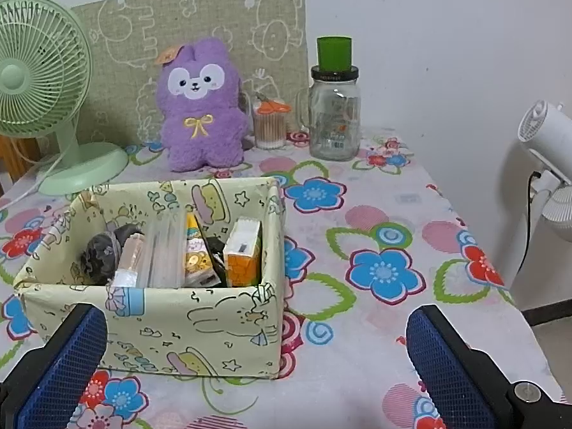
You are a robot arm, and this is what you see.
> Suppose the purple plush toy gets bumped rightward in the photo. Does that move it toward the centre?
yes
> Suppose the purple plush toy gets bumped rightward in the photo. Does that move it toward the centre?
yes
